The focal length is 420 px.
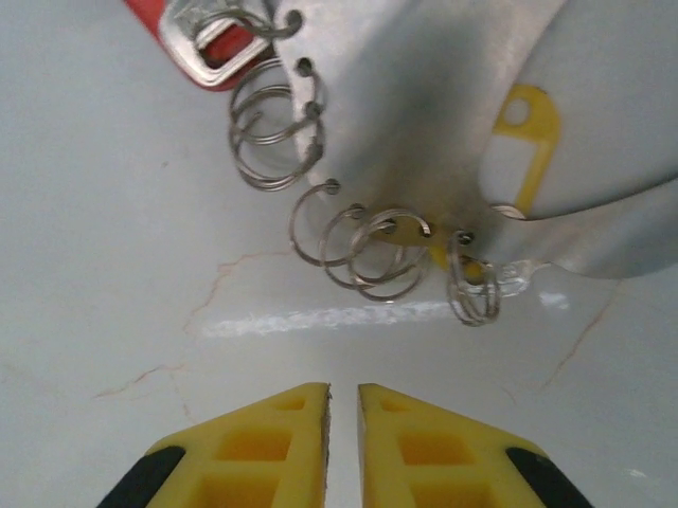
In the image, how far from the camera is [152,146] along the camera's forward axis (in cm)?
11.4

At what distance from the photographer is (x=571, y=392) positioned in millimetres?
122

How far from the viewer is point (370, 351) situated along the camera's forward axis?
12.8 centimetres

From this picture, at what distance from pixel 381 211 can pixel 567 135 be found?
1.84 inches

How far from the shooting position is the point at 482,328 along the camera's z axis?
119 millimetres

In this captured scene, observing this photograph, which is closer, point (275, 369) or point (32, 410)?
point (275, 369)

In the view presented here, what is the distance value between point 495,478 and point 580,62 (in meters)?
0.086

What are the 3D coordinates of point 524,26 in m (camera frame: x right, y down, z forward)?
(0.041, -0.049, 0.089)

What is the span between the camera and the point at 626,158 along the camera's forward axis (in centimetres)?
9.6

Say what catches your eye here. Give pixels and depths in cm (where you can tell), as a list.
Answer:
- yellow tag (541, 127): 9.6 cm
- keyring (424, 94)
- red tag (185, 49): 9.8 cm

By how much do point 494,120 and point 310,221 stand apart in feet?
0.173

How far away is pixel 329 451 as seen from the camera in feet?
0.487

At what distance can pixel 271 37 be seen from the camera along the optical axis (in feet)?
0.319

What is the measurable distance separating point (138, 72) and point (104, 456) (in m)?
0.154

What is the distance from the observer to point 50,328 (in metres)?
0.148

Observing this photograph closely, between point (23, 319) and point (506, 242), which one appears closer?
point (506, 242)

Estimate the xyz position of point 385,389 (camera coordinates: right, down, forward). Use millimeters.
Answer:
(10, 28, 86)

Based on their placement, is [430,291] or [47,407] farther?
[47,407]
